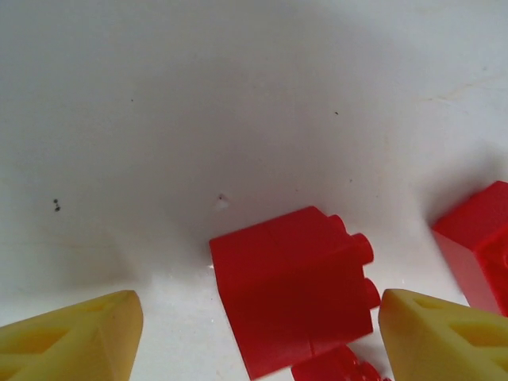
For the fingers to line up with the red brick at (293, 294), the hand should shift 9 millimeters right.
